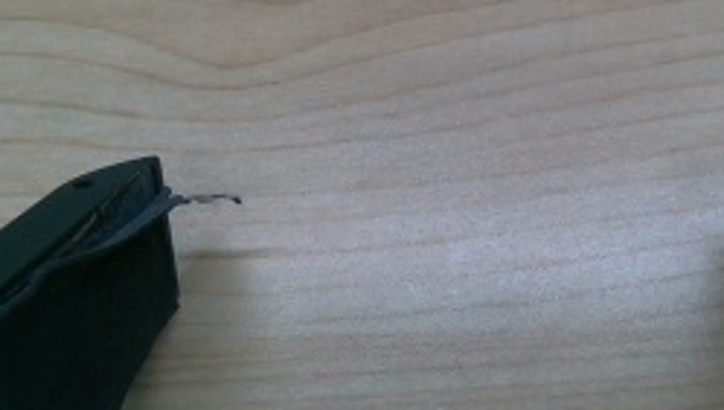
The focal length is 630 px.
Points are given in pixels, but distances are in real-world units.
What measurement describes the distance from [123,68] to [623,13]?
0.097 metres

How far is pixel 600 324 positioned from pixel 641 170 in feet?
0.093

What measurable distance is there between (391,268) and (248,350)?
0.026 metres

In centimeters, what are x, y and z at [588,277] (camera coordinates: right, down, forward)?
(3.7, 1.2, 10.1)

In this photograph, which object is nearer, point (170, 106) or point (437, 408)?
point (437, 408)

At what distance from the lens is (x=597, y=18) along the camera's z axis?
0.386 feet

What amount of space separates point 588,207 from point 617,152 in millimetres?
12

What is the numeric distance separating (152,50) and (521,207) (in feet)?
0.251

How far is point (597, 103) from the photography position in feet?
0.365

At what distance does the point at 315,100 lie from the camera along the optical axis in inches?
4.62

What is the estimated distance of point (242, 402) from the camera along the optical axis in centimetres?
10.0

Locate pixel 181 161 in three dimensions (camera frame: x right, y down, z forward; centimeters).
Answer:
(-3.2, -0.8, 11.6)

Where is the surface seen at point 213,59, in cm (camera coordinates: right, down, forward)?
(-2.8, -2.8, 12.3)

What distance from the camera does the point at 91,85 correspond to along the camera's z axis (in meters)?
0.123

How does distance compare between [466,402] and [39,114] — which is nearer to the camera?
[466,402]

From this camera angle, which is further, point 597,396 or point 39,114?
point 39,114

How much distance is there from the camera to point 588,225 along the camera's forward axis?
10.4cm

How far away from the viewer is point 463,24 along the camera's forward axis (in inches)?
4.72

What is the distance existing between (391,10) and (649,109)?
53 millimetres

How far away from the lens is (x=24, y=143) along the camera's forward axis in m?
0.120

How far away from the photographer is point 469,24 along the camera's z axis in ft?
0.393
